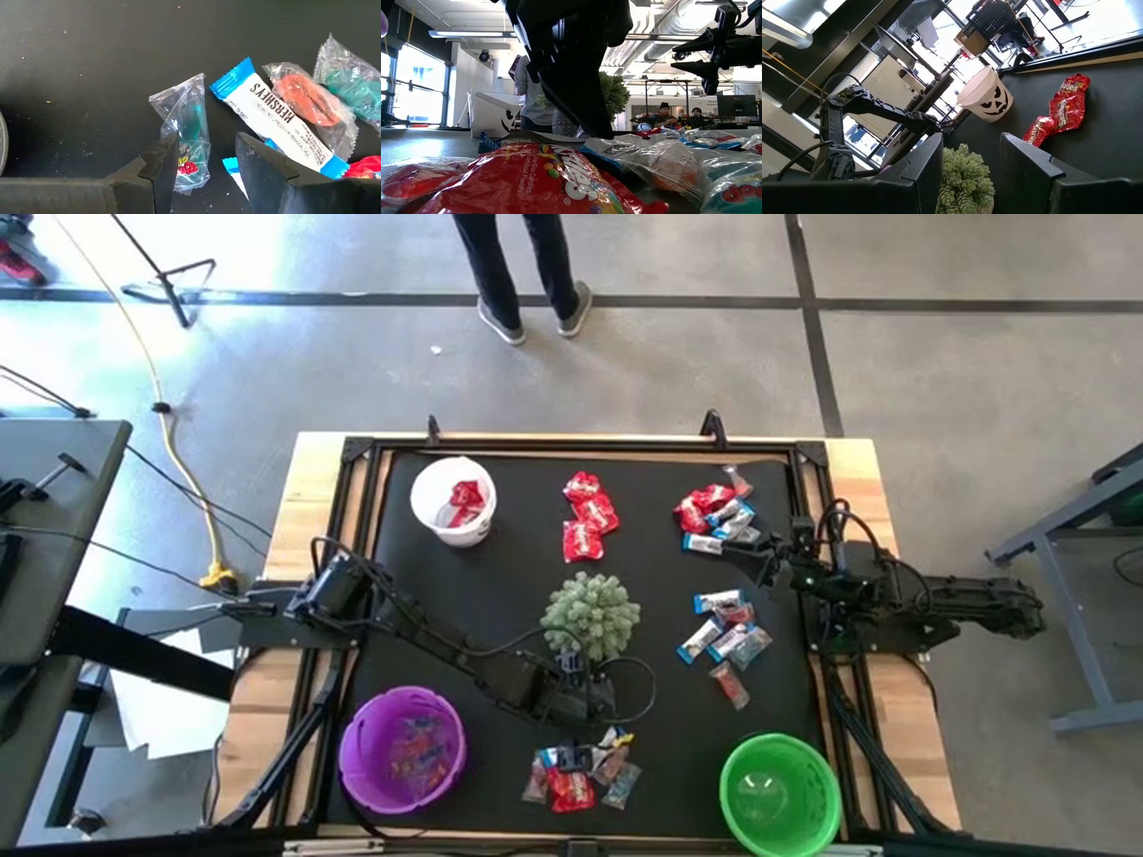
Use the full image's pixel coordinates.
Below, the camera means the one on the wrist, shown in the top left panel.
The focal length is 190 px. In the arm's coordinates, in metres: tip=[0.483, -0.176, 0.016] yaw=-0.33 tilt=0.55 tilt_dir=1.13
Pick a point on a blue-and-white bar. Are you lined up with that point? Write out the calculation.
Blue-and-white bar: pixel (280, 116)
Going straight down, the gripper lands at: (206, 142)
Error right in the picture ≈ 0.043 m
Error up in the picture ≈ 0.015 m
Picture right, in the arm's axes = (cos(yaw), sin(yaw)) = (cos(-0.33), sin(-0.33)) = (0.946, -0.324)
Picture up, in the arm's axes = (-sin(yaw), cos(yaw)) = (0.324, 0.946)
Move = error right × picture right + error up × picture up = 0.043 × (0.946, -0.324) + 0.015 × (0.324, 0.946) = (0.046, 0.000) m
New position = tip + move = (0.483, -0.176) + (0.046, 0.000) = (0.529, -0.176) m
Distance to move = √(0.046² + 0.000²) = 0.046 m
Lined up (within 0.02 m)? 0.046 ≥ 0.02, so no
